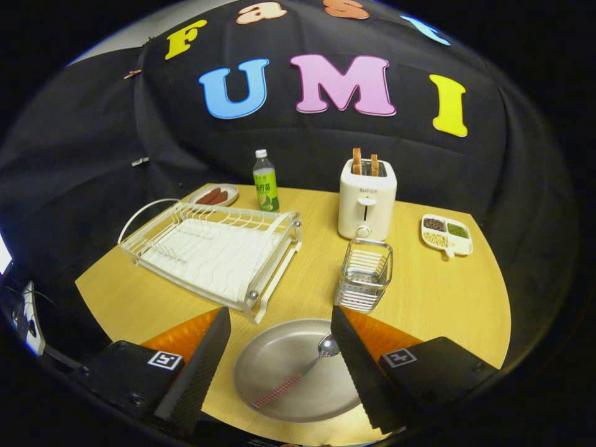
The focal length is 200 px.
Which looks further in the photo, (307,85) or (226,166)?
(226,166)

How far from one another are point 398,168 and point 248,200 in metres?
0.55

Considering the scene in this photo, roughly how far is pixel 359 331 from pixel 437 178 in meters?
0.76

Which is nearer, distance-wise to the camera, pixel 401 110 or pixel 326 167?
pixel 401 110

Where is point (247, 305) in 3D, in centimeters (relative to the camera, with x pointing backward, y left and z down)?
(-26.7, 7.2, 13.7)

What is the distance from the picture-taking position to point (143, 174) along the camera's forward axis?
0.83 meters

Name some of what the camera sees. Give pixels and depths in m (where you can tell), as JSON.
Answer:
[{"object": "white dish rack", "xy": [213, 251], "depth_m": 0.446}, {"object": "wooden table", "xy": [439, 298], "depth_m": 0.295}, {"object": "spoon", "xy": [303, 371], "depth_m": 0.213}, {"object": "green bottle", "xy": [265, 181], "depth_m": 0.519}, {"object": "small dish", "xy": [232, 197], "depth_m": 0.657}, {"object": "wire basket", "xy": [365, 274]}]

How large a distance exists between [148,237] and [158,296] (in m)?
0.27

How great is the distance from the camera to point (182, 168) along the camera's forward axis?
869mm

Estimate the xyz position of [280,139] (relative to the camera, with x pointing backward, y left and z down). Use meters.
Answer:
(-0.692, 0.058, -0.354)

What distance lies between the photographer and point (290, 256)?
41.6 cm

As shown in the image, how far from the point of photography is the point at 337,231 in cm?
50.5

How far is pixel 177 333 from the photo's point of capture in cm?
8.7

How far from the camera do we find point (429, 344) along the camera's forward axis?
2.58 inches

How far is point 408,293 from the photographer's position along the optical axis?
32.2 centimetres

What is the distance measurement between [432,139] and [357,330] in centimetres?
74.8

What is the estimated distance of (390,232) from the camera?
1.597 ft

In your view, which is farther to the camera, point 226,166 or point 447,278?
point 226,166
